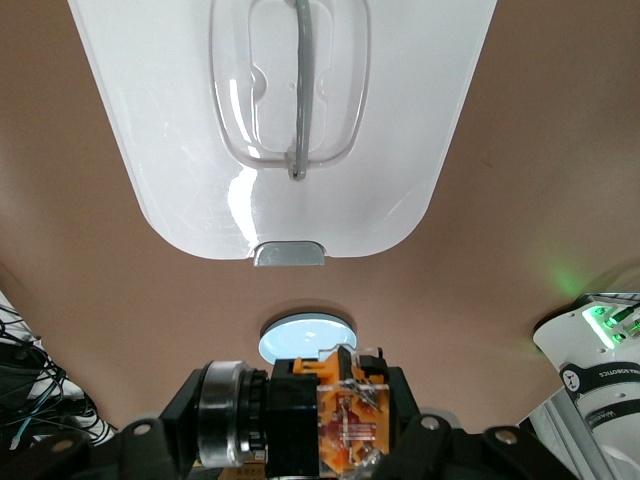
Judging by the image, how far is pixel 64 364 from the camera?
735mm

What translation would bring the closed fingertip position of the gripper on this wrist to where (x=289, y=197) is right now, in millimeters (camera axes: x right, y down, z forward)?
(-15, -94, 141)

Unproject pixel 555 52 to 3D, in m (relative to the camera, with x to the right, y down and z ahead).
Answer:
(0.243, -0.197, 0.399)

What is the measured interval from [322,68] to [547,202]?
0.451m

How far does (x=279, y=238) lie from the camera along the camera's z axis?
1.100 feet

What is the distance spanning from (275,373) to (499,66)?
16.07 inches

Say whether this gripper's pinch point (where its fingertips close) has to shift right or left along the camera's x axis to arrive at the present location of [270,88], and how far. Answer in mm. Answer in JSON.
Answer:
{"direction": "left", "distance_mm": 22}

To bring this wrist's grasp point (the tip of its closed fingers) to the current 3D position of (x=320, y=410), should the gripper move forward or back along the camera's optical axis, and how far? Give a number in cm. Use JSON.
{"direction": "back", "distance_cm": 3.9}

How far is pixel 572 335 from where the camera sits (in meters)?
0.713

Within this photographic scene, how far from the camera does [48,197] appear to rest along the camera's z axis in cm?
46.5

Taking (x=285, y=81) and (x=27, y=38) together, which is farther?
(x=27, y=38)

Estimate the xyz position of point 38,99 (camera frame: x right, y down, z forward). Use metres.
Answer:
(-0.283, -0.142, 0.382)

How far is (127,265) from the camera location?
1.835 ft

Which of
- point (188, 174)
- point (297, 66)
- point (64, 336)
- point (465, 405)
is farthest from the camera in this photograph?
point (465, 405)

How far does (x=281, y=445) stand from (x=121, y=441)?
47mm

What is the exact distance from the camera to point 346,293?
2.144 feet

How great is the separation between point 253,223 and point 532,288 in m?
0.582

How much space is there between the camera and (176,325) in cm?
67.7

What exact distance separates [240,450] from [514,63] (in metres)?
0.441

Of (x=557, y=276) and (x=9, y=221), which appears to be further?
(x=557, y=276)

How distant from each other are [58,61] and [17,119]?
8.6cm

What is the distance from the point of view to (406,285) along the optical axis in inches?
25.67

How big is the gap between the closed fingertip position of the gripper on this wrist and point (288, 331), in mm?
553

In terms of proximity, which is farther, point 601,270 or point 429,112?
point 601,270

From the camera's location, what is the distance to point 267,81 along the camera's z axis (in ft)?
0.785

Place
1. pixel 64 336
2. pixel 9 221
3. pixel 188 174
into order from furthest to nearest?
pixel 64 336, pixel 9 221, pixel 188 174

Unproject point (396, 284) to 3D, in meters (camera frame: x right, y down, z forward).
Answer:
(0.124, 0.072, 0.647)
